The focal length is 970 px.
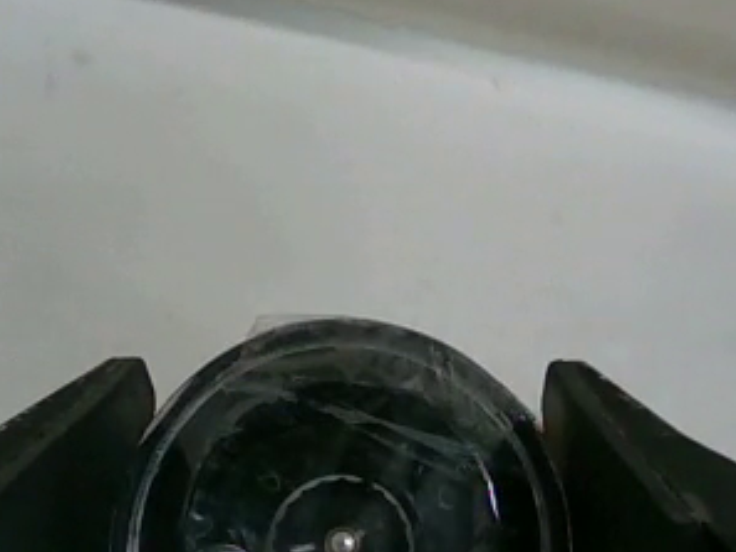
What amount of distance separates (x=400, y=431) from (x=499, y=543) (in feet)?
0.065

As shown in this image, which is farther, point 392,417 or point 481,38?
point 481,38

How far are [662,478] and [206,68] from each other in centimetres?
42.8

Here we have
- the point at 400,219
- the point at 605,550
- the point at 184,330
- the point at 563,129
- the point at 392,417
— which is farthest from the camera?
the point at 563,129

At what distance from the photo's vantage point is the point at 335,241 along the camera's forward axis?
0.457m

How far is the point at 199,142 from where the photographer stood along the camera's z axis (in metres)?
0.468

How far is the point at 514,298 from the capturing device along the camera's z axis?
46.1 centimetres

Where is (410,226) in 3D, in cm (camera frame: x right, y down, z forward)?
(2.0, -2.4, 46.8)

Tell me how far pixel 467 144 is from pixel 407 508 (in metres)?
0.382

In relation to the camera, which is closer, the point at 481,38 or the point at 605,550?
the point at 605,550

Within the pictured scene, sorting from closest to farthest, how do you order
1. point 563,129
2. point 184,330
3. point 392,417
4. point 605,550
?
point 605,550
point 392,417
point 184,330
point 563,129

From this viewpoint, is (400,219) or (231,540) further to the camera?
(400,219)

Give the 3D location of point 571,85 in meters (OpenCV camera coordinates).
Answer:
(0.111, -0.104, 0.528)

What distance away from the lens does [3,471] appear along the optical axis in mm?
98

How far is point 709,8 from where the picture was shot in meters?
0.499

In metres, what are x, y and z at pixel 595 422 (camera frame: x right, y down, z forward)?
(0.027, 0.017, 0.115)

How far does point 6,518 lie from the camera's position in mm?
95

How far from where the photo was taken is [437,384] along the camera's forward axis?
0.441 ft

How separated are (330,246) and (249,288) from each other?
4.5 centimetres

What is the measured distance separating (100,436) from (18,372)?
299mm

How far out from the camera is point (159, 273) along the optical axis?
433 mm

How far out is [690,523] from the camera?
0.082 meters
